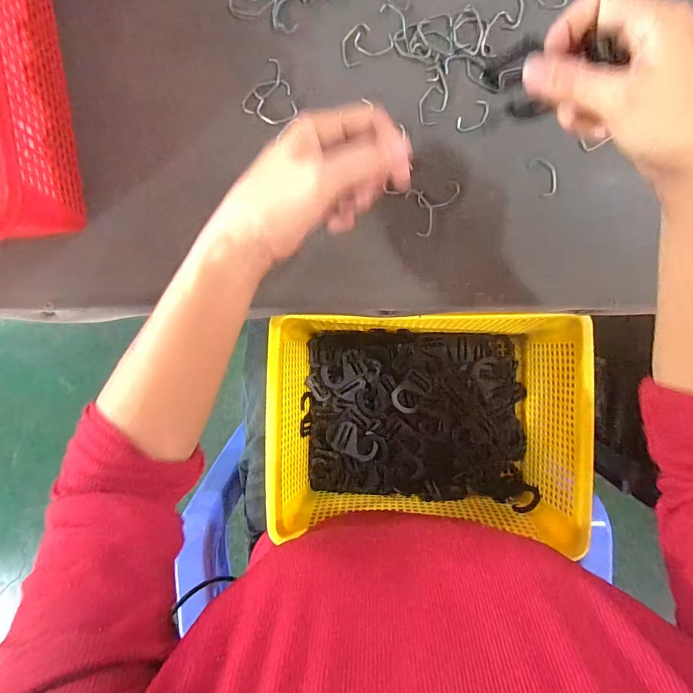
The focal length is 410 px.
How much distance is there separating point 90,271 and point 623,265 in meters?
0.457

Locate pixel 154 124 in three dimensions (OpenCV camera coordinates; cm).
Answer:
(-16.0, -18.5, 34.6)

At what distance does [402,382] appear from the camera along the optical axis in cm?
46.9

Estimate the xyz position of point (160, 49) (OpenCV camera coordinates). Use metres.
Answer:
(-0.154, -0.246, 0.343)

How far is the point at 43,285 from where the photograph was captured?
0.360m

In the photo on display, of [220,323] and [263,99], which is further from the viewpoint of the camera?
[263,99]

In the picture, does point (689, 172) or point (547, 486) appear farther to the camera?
point (547, 486)

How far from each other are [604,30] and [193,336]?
0.934 ft

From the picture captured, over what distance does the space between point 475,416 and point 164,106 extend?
0.429m

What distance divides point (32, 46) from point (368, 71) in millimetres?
248

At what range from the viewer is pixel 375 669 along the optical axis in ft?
0.593

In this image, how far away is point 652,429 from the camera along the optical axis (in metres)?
0.310

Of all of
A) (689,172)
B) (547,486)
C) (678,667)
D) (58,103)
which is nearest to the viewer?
(678,667)

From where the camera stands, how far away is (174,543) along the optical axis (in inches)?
11.24

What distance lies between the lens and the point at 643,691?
0.553ft

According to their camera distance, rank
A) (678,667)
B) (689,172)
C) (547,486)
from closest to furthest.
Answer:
1. (678,667)
2. (689,172)
3. (547,486)

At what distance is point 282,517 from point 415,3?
478 millimetres

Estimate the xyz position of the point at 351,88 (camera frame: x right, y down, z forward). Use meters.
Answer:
(0.004, -0.217, 0.348)

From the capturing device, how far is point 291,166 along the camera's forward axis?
8.50 inches

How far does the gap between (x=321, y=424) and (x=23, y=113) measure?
36.7 cm

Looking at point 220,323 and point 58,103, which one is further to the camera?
point 58,103

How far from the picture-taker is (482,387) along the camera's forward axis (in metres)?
0.475

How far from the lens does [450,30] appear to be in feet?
1.120
